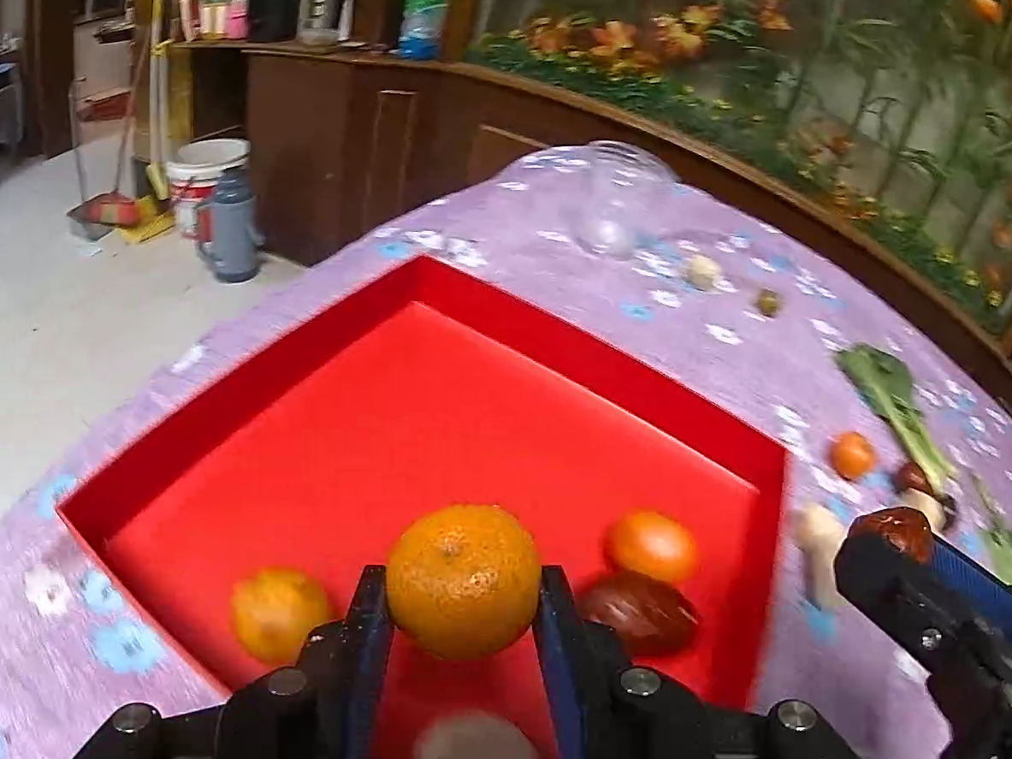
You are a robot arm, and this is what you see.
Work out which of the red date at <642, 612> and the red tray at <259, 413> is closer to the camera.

The red date.

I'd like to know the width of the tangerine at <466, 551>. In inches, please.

1.3 inches.

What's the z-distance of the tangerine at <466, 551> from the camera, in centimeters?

10.6 centimeters.

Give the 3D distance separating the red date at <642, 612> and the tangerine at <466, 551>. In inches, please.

3.8 inches.

